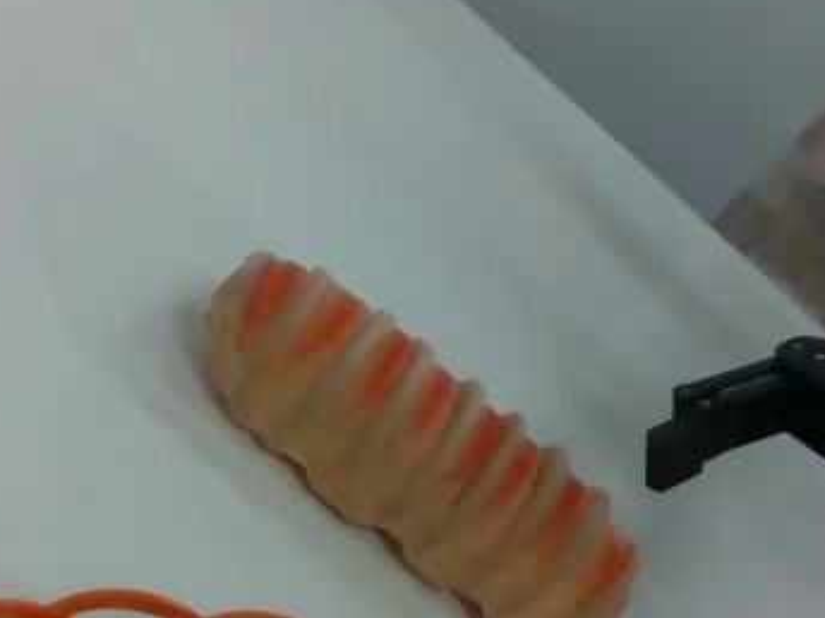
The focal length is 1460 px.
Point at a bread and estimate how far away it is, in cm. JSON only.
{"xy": [425, 451], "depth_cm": 37.4}
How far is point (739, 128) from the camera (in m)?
0.847
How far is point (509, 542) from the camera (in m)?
0.377
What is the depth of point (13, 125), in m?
0.424
